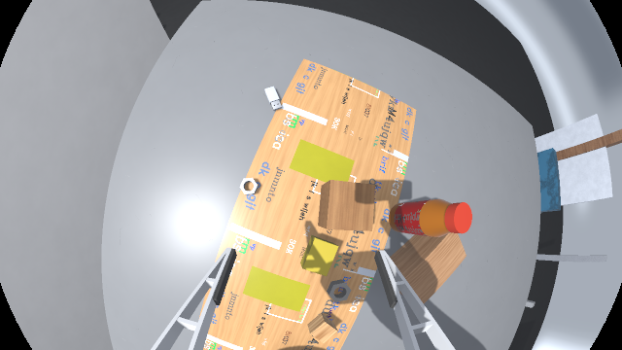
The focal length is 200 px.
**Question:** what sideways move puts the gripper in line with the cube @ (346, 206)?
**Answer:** 4.1cm right

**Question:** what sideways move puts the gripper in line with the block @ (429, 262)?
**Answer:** 14.1cm right

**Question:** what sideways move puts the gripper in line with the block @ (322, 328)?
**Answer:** 1.7cm right

